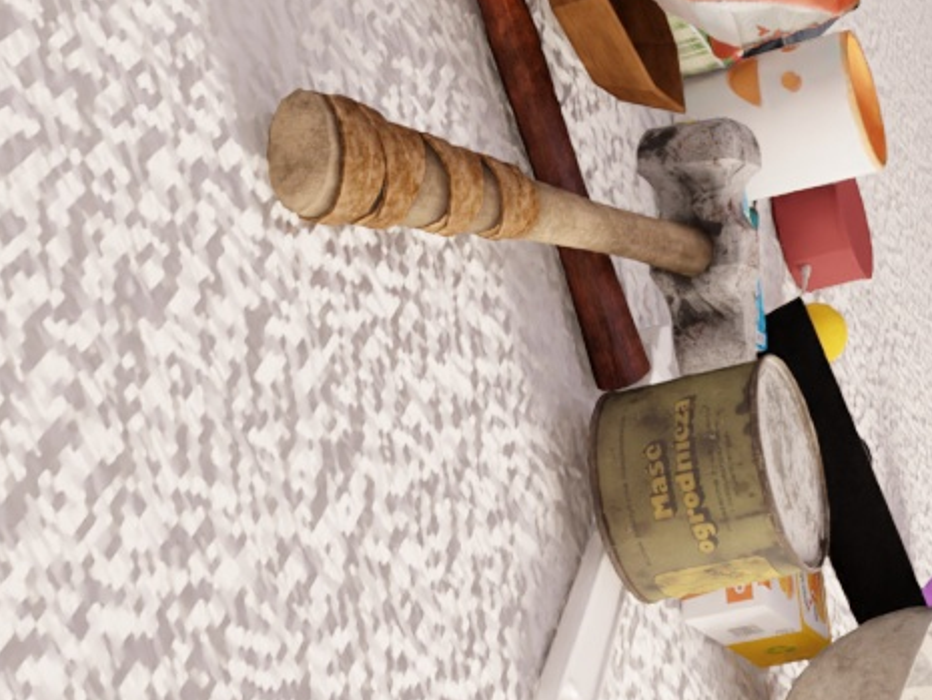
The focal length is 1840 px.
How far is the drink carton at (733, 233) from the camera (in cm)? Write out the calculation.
Opposite edges: (714, 118), (718, 367)
True span ≈ 13.1 cm
Span in the image = sqrt((718 - 714)^2 + (367 - 118)^2) = 249 px
Depth = focal length * true span / span in the image = 1840 * 13.1 / 249 = 96.8 cm
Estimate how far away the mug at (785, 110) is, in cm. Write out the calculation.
Opposite edges: (684, 118), (868, 61)
True span ≈ 11.0 cm
Span in the image = sqrt((868 - 684)^2 + (118 - 61)^2) = 193 px
Depth = focal length * true span / span in the image = 1840 * 11.0 / 193 = 104.9 cm
